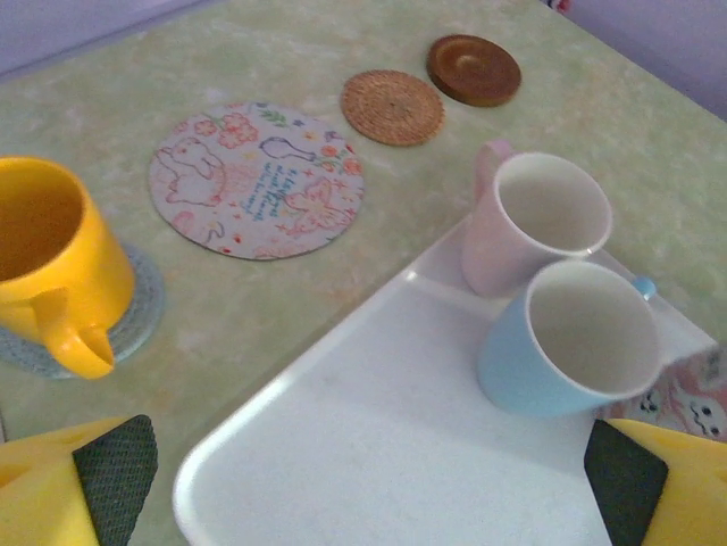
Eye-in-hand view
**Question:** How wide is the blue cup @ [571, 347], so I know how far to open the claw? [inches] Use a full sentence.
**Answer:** The width across the blue cup @ [571, 347] works out to 4.3 in.

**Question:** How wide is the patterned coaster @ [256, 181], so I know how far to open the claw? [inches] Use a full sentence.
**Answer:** The width across the patterned coaster @ [256, 181] works out to 7.1 in.

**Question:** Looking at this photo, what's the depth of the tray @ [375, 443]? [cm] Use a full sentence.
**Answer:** From the viewpoint of this photo, the tray @ [375, 443] is 30.0 cm away.

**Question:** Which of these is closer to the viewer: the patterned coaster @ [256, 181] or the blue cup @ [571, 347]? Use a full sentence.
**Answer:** Of the patterned coaster @ [256, 181] and the blue cup @ [571, 347], the lower depth value goes to the blue cup.

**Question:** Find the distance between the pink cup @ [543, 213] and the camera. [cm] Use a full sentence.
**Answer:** Measured from the camera, the pink cup @ [543, 213] is 33.5 cm away.

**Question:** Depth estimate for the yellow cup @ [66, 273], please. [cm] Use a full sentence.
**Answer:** The estimated depth of the yellow cup @ [66, 273] from the camera is 22.9 cm.

